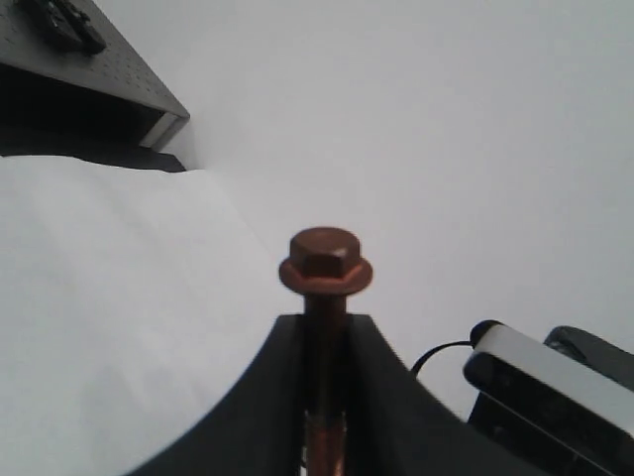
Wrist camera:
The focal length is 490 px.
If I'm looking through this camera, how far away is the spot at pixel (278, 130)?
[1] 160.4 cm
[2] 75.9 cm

[2] 75.9 cm

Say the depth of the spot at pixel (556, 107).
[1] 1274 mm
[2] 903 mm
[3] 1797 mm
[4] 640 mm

[4] 640 mm

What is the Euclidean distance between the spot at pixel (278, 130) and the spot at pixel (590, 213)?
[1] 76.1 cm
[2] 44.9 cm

[2] 44.9 cm

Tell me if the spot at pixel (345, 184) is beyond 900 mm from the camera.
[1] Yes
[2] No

[2] No

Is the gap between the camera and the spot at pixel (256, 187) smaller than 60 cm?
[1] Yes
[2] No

[2] No

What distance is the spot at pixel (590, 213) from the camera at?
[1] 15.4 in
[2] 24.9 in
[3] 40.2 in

[2] 24.9 in

